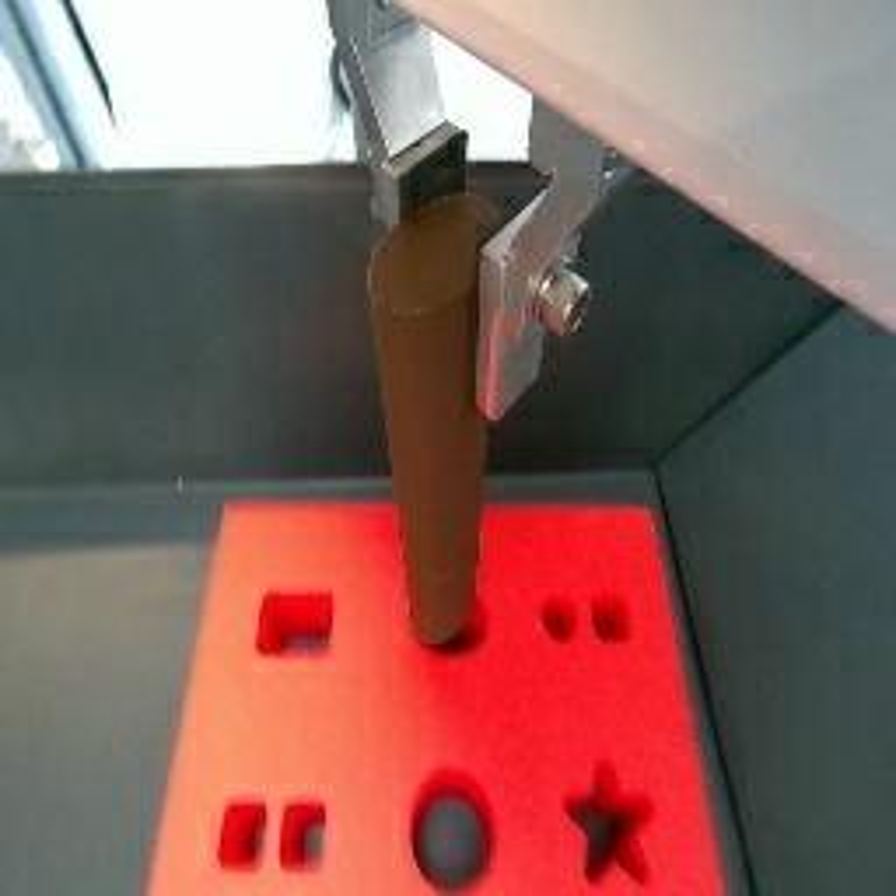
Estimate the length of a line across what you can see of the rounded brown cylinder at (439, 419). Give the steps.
True size ≈ 2.8 cm
Opposite edges: (386, 417), (484, 421)
Size in the image = √((484 - 386)² + (421 - 417)²) = 98 px
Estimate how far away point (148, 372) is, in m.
0.31
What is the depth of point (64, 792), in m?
0.28
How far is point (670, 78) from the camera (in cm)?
6.6
